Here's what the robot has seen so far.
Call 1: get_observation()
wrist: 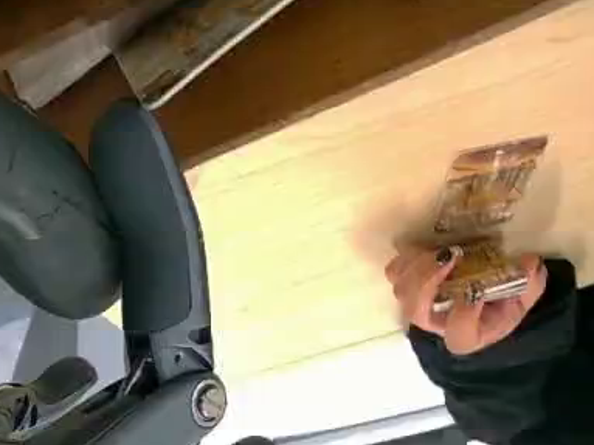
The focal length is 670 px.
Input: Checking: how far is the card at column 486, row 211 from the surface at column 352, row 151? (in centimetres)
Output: 13.2 cm
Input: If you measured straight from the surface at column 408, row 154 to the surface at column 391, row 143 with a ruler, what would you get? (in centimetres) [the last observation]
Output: 1.8 cm
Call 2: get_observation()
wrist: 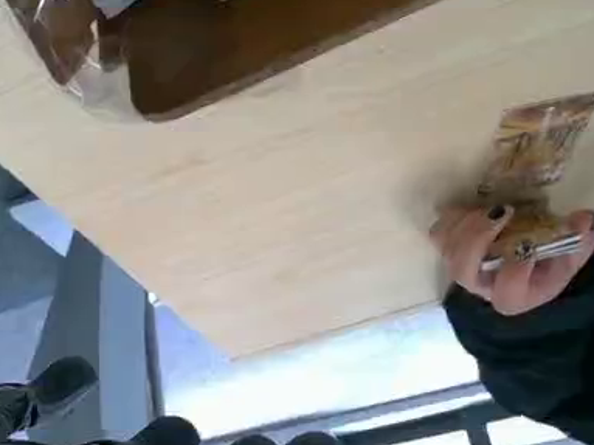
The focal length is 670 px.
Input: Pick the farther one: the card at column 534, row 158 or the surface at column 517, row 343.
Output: The surface at column 517, row 343
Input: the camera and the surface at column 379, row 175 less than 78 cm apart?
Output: Yep
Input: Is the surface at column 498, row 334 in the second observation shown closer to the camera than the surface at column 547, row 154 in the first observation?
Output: Nope
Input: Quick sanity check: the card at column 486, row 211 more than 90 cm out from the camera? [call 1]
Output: Nope
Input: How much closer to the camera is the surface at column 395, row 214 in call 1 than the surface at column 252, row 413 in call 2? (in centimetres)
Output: 263.3 cm
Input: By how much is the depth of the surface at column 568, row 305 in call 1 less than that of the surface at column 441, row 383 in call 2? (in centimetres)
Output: 263.2 cm
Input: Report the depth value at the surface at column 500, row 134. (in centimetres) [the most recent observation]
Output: 43.0 cm
